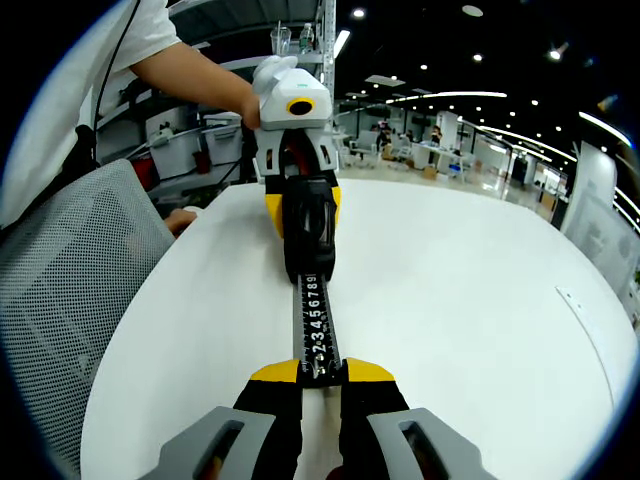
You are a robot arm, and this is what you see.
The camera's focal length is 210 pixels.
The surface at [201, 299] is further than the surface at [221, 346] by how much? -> Close to 40 millimeters.
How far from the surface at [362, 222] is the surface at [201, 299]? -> It's about 245 millimeters.
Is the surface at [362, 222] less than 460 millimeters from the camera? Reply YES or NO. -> YES
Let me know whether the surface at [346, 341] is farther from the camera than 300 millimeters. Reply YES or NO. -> NO
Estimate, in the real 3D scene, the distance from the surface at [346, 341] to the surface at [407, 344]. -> Just about 47 millimeters.
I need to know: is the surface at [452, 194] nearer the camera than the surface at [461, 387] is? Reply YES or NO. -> NO
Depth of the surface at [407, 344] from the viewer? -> It's about 143 millimeters away.
